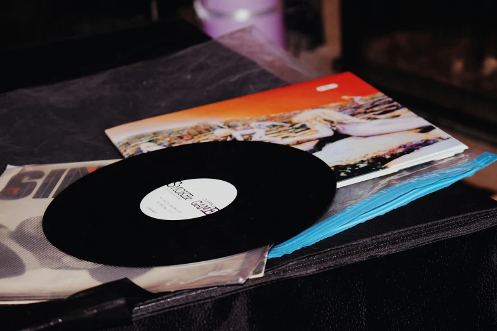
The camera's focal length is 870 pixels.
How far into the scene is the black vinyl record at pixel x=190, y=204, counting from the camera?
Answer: It's 85.4 centimeters away.
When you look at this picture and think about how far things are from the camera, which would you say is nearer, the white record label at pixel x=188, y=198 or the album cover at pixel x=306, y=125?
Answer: That would be the white record label.
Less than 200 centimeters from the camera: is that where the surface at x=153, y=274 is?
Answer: yes
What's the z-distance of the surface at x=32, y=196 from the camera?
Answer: Roughly 93.3 centimeters from the viewpoint.
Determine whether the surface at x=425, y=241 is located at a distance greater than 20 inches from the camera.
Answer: yes
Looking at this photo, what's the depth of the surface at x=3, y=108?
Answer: About 124.2 centimeters from the camera.
